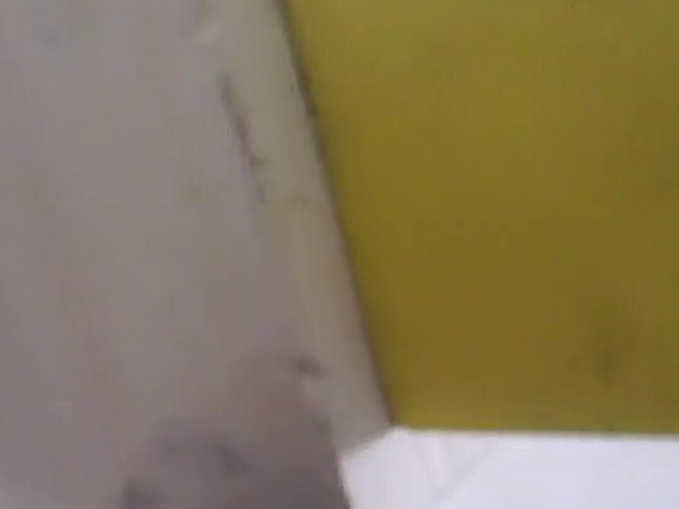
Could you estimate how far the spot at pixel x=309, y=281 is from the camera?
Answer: The depth is 7.7cm.
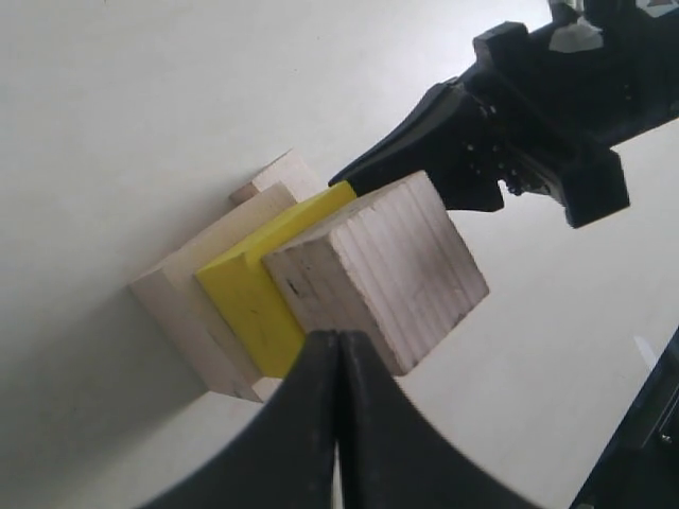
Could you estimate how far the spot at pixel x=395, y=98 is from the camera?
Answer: The depth is 43.1cm.
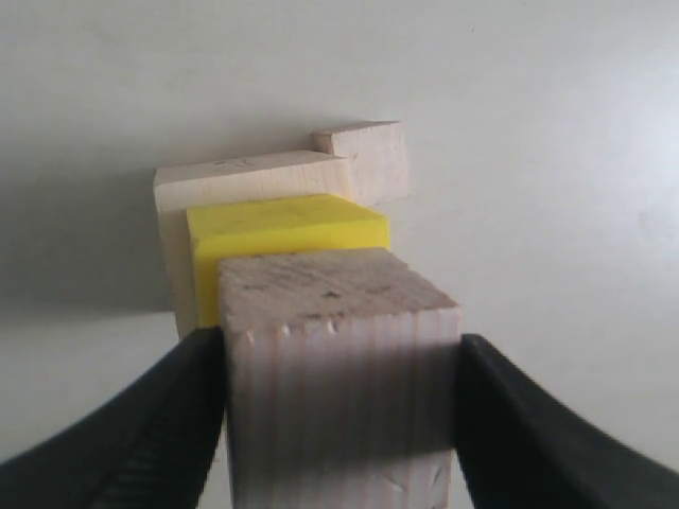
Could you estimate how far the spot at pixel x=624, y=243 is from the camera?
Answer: The depth is 37.4cm.
